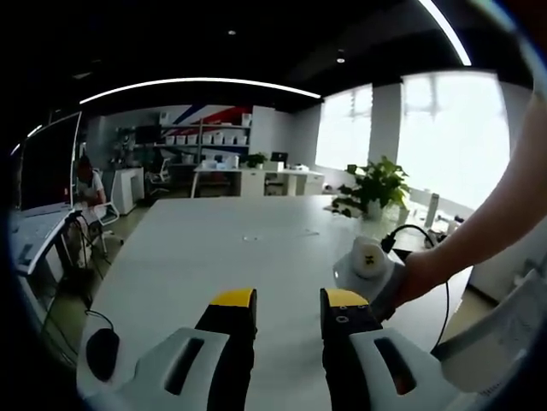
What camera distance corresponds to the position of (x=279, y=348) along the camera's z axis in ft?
0.783

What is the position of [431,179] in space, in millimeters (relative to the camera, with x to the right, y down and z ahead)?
(2068, -413, 1947)

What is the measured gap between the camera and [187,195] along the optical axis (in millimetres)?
3939

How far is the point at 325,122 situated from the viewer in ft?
14.466

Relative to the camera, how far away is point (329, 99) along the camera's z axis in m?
4.171

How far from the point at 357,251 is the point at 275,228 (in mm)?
591

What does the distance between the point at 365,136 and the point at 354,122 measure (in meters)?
0.514

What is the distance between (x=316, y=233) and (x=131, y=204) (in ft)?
12.974

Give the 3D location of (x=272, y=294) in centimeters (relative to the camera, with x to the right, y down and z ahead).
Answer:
(-3.2, 19.3, 37.4)

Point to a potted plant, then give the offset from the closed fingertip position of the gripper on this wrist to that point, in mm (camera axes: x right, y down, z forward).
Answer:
(373, 185), offset (490, -178, 797)

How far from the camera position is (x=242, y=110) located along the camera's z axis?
5504mm

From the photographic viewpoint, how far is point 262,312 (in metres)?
0.319

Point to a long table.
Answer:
(221, 248)

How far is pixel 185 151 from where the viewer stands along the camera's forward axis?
5.070 meters

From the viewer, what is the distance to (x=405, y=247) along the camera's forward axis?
0.646 meters

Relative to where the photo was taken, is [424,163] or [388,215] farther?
[424,163]

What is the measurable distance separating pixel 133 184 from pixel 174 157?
241.5 cm

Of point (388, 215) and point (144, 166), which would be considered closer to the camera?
point (388, 215)

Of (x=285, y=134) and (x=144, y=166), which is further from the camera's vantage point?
(x=285, y=134)
